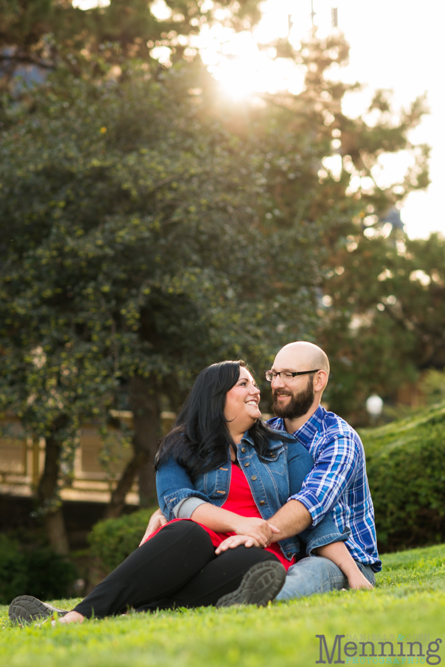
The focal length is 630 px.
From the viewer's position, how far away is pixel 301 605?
2.67 metres

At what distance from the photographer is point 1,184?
738 cm

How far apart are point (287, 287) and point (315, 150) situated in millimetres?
2177

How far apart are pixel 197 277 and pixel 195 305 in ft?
1.45

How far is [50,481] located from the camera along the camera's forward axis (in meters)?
9.12

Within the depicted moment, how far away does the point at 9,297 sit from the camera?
745 centimetres

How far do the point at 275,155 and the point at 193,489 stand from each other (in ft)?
21.2

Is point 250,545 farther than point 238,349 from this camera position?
No

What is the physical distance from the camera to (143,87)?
7961 mm

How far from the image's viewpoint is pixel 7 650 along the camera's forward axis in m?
2.35

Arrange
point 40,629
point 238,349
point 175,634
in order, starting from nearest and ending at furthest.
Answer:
point 175,634 → point 40,629 → point 238,349

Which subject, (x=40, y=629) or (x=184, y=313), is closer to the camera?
(x=40, y=629)

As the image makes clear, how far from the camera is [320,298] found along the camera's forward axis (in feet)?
37.6

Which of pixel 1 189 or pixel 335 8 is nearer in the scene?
pixel 1 189

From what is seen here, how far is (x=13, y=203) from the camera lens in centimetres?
752

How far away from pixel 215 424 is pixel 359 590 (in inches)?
44.0

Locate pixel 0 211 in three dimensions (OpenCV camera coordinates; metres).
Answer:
(-2.65, -1.46, 7.55)

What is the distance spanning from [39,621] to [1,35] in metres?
8.60

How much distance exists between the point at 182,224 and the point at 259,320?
150cm

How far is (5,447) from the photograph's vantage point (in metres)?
11.8

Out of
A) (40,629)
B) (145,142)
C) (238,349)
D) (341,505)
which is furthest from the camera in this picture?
(145,142)

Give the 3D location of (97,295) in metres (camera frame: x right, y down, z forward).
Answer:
(-1.44, -0.44, 7.32)

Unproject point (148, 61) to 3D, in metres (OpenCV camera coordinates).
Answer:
(-1.08, -3.96, 9.22)
